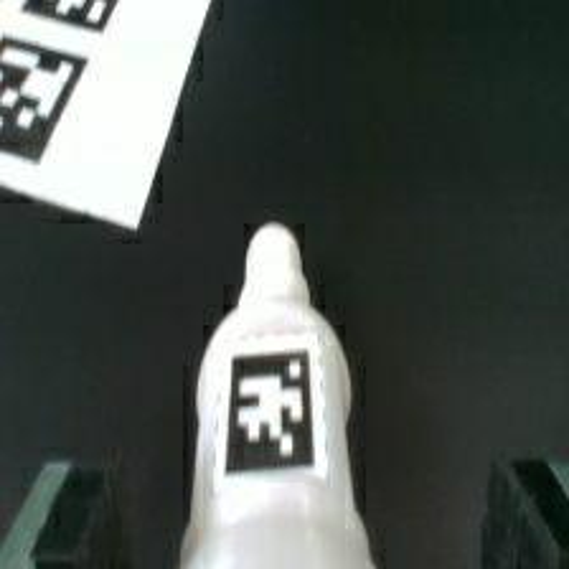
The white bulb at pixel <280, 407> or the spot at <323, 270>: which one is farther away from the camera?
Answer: The spot at <323, 270>.
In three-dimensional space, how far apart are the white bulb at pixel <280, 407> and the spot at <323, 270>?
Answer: Roughly 8.3 cm.
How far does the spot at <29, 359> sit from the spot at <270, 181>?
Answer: Roughly 10.4 cm.
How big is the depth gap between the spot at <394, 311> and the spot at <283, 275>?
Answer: Roughly 4.4 cm.
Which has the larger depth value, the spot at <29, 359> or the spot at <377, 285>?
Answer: The spot at <377, 285>.
